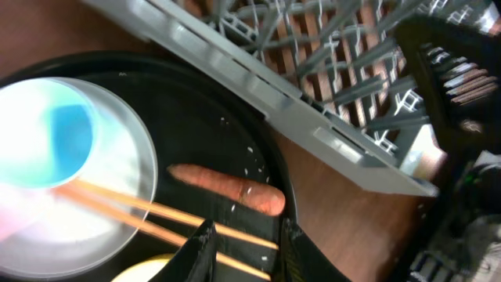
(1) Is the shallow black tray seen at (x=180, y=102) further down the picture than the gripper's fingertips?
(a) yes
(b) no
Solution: b
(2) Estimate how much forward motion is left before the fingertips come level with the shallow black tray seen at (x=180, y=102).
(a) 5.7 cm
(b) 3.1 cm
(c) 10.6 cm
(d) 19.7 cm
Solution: d
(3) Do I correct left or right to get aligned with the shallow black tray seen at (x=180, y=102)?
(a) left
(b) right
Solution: a
